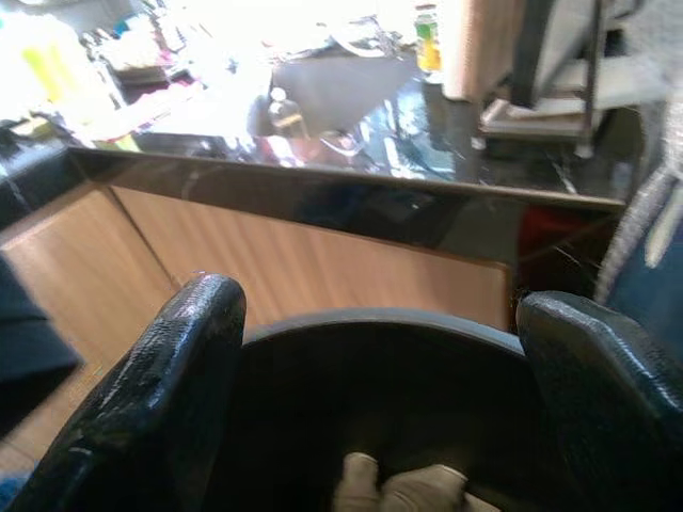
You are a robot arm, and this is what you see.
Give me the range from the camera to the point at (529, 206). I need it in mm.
About 394 mm.
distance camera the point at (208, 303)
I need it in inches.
About 3.1 in.
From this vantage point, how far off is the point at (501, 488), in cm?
About 25.2 cm.
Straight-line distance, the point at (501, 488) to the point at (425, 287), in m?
About 0.346 m.
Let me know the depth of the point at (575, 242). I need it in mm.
About 391 mm.
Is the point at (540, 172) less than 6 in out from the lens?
No.
